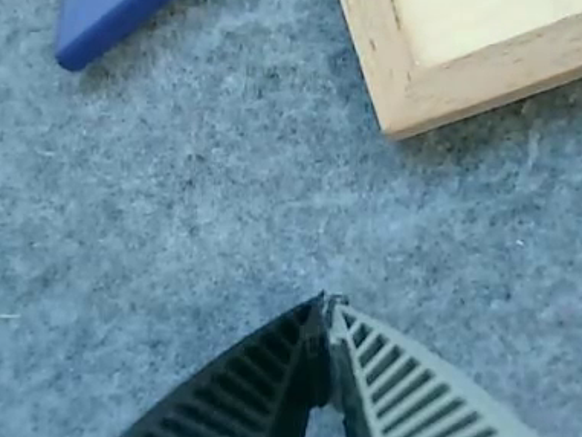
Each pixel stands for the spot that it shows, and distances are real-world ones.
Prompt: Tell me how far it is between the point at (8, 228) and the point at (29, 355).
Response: About 1.1 inches.

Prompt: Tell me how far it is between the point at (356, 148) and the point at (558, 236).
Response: About 1.6 inches.

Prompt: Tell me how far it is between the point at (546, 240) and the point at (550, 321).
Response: About 0.6 inches.

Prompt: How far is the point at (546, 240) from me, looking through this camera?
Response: About 4.9 inches.

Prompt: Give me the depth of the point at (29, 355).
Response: About 5.9 inches.

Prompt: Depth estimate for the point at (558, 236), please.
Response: About 4.8 inches.

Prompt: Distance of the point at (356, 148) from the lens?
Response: About 5.3 inches.

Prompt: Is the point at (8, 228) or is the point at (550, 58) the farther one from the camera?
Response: The point at (8, 228).

